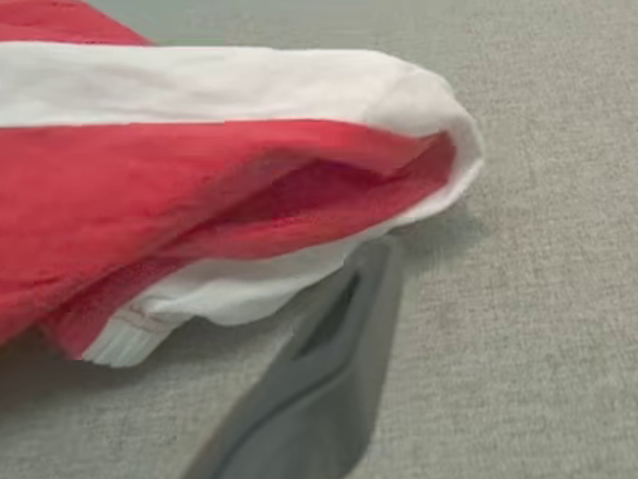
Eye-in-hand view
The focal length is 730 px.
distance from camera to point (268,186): 18.5 centimeters
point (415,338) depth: 18.8 centimeters
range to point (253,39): 34.5 centimeters
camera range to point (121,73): 18.7 centimeters
